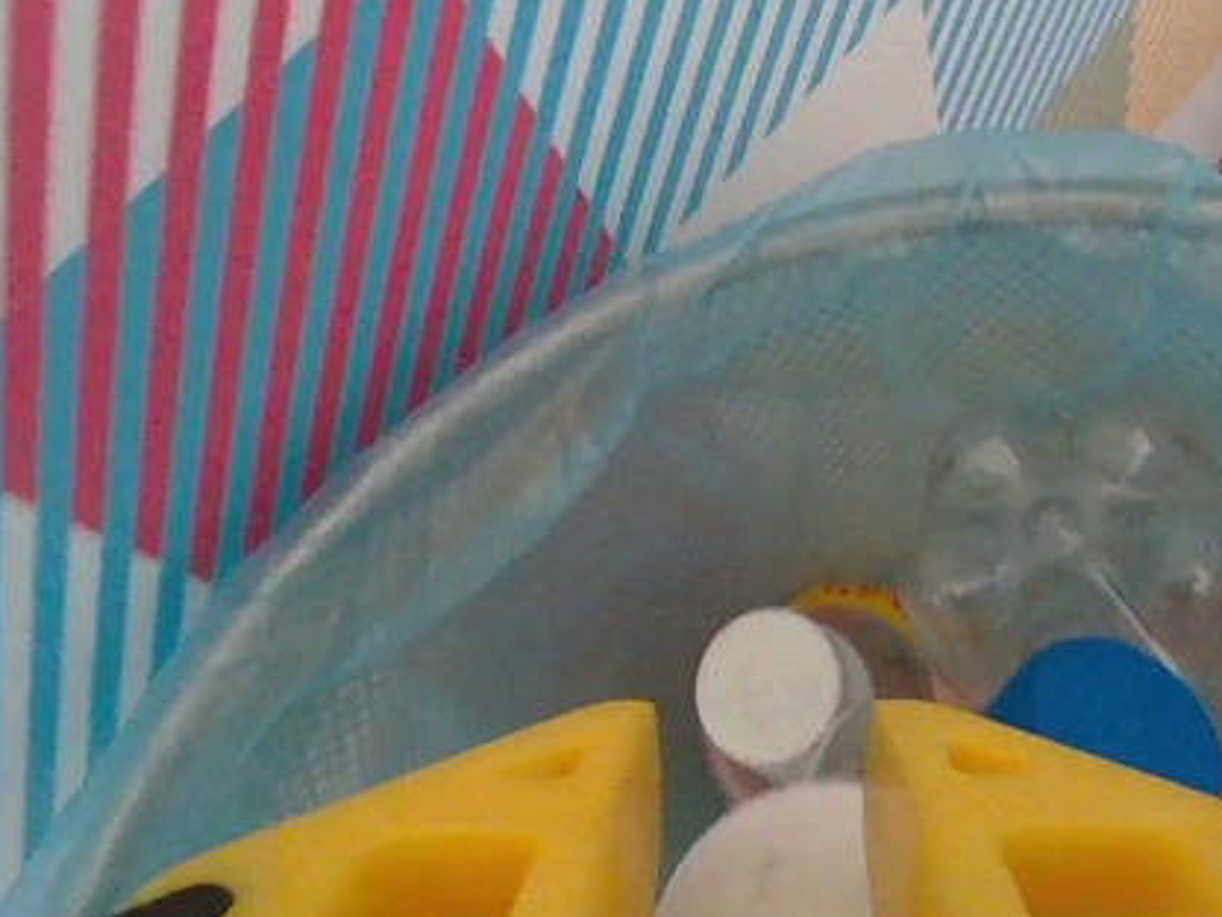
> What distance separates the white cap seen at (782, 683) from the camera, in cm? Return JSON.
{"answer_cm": 21.7}
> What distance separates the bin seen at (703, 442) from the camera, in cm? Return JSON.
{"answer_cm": 21.5}
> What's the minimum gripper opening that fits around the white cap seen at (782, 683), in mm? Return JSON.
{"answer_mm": 30}
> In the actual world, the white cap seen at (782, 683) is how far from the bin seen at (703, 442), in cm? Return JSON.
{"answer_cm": 4.8}
